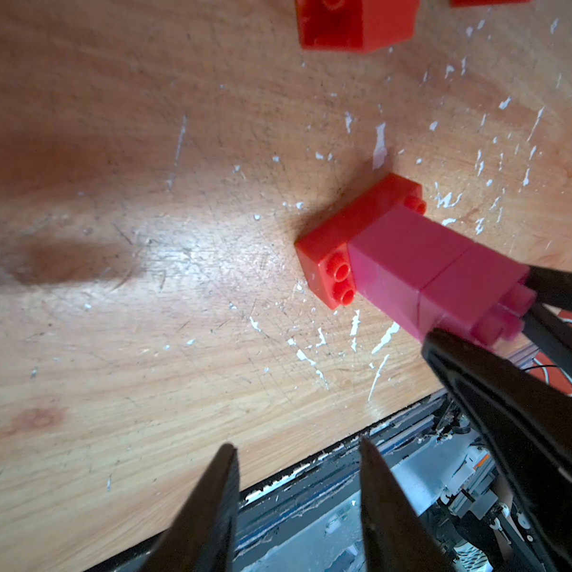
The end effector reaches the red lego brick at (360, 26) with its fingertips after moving 0.7 inches to the right, 4.1 inches up and 1.6 inches forward.
